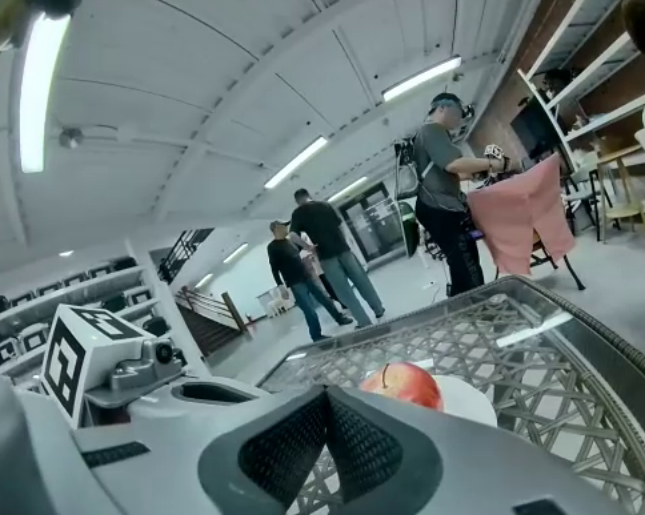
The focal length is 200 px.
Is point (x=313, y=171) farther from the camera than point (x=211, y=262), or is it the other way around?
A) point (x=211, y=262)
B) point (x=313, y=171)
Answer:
A
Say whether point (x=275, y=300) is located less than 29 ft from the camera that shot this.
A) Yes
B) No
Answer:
A
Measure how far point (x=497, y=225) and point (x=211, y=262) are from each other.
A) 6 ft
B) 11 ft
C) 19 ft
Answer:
C
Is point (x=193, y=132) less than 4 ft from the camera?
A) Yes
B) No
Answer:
B
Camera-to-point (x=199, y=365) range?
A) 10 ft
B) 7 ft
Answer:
B
